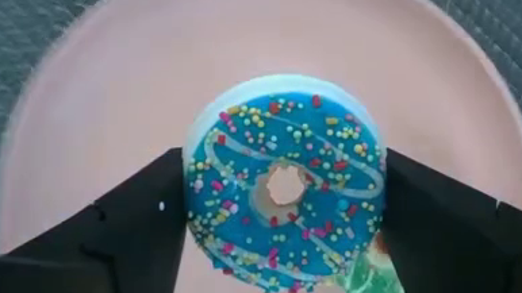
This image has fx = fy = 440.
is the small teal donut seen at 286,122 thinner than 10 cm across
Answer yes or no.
yes
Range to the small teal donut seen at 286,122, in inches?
3 in
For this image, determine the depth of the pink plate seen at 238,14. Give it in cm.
18 cm
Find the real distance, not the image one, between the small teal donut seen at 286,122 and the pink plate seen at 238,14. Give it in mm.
94 mm
